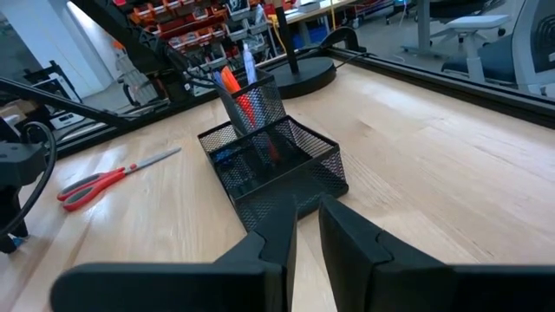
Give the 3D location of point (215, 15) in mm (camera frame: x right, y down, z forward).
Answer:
(-446, -1013, 1988)

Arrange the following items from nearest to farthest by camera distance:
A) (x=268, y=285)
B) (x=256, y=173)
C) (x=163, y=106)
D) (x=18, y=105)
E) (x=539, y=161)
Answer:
(x=268, y=285) < (x=539, y=161) < (x=256, y=173) < (x=163, y=106) < (x=18, y=105)

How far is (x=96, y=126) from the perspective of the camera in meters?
0.676

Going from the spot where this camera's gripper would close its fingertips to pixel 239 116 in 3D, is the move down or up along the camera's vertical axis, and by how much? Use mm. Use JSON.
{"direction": "up", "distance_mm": 63}

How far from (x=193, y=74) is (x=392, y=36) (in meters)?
3.587

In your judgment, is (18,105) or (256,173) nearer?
(256,173)

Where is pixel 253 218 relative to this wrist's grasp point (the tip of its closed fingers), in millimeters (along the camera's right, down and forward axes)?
(-34, 38, 157)

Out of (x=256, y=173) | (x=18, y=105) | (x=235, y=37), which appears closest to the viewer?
(x=256, y=173)

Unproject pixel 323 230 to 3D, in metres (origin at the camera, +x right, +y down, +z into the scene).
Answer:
(0.015, 0.025, 0.098)

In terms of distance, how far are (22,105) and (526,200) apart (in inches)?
210.94

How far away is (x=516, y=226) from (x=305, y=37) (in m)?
2.594

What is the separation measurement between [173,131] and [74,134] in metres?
0.328

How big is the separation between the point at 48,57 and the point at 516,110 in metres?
5.867

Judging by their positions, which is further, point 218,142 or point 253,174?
point 218,142

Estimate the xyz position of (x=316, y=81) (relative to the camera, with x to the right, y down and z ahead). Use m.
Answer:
(0.066, -0.139, 0.505)

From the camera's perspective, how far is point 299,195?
273 millimetres

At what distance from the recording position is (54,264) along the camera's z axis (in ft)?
1.017

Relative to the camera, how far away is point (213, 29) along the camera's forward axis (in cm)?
206.4

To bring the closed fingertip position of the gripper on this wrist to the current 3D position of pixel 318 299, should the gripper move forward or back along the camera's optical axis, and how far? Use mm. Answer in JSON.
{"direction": "forward", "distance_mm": 84}

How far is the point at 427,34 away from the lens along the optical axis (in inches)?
106.95

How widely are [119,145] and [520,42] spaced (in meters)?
1.431

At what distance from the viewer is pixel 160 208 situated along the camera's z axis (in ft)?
1.122

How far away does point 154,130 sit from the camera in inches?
23.38

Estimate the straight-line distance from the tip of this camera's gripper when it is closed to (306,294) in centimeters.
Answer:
11.8

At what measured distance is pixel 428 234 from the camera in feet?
0.687

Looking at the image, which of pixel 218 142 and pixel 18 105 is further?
pixel 18 105

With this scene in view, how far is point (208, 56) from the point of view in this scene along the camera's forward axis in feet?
6.940
